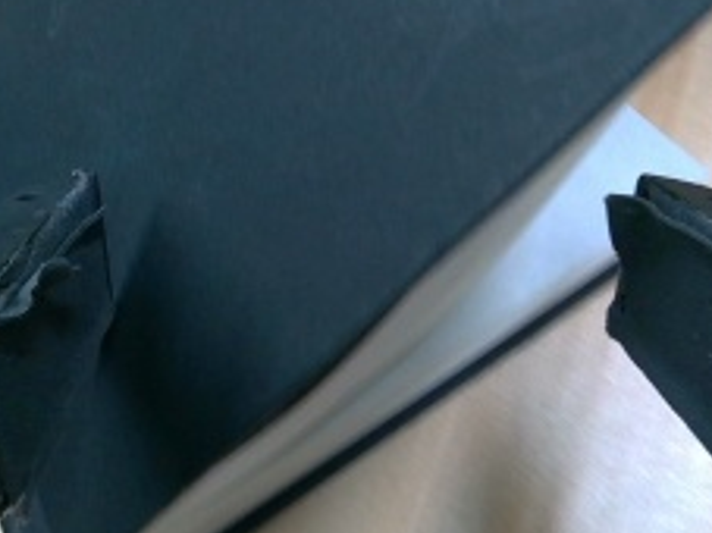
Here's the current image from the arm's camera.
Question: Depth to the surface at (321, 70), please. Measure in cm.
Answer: Looks like 10.2 centimetres.

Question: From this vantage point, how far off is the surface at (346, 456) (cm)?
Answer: About 14.0 centimetres.

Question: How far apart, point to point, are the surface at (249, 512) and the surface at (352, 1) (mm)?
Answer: Estimated: 98 millimetres.

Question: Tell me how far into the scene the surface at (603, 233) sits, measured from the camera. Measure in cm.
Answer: Approximately 15.6 centimetres.

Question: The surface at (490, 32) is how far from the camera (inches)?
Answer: About 3.6 inches.

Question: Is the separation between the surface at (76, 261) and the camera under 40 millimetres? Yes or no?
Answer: No

